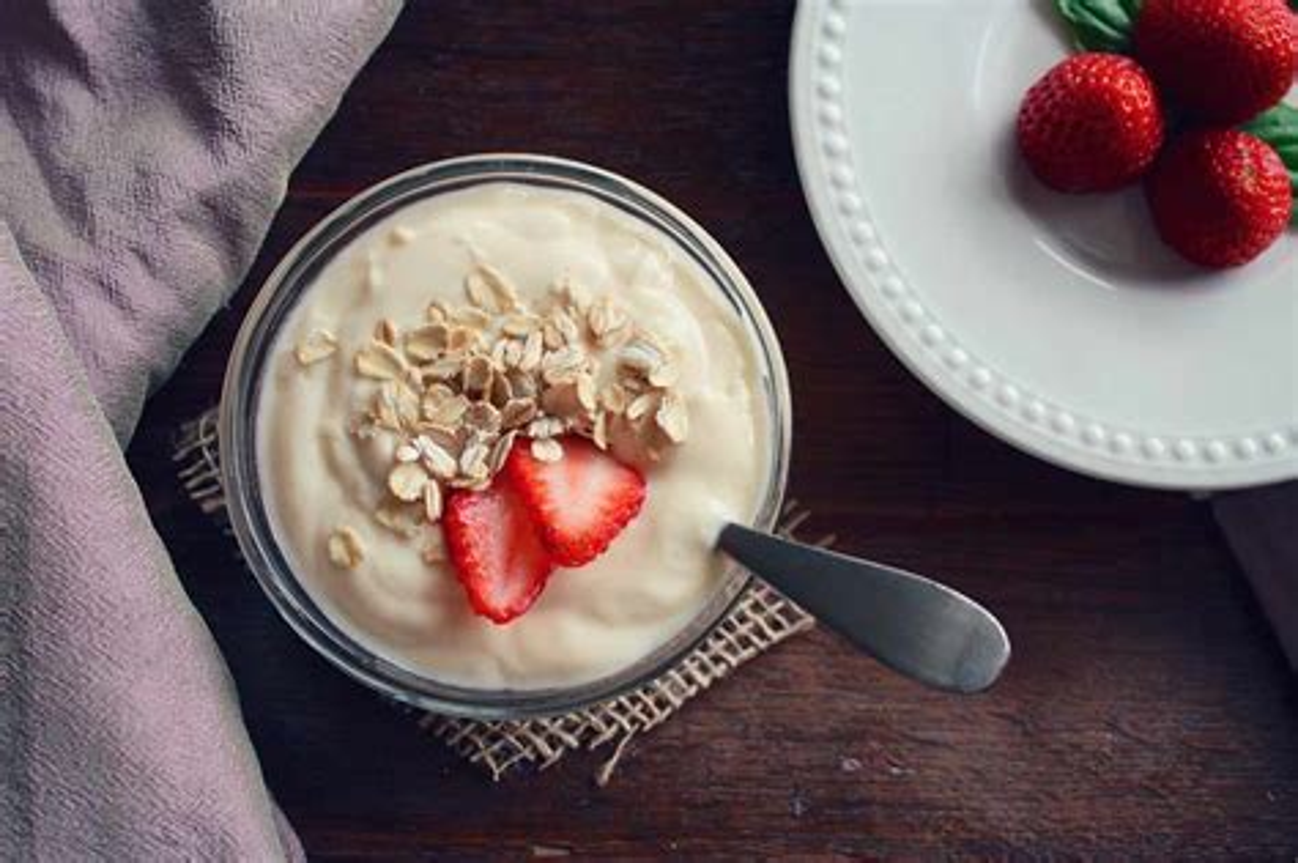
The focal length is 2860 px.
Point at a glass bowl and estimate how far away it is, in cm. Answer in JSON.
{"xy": [253, 376], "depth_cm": 63.4}
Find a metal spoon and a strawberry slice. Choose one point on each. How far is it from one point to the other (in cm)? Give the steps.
Metal spoon: at (883, 609), depth ≈ 60.2 cm
Strawberry slice: at (576, 499), depth ≈ 60.8 cm
Difference in the image plane ≈ 6.9 cm
Depth difference = 60.8 − 60.2 = 0.6 cm
Total distance = √(difference in the image plane² + depth difference²) = √(6.9² + 0.6²) = 6.9 cm
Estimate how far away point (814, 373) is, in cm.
68.5
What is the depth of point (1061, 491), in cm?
69.1
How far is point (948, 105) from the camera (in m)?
0.67
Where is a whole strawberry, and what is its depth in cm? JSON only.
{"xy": [1091, 124], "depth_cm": 65.1}
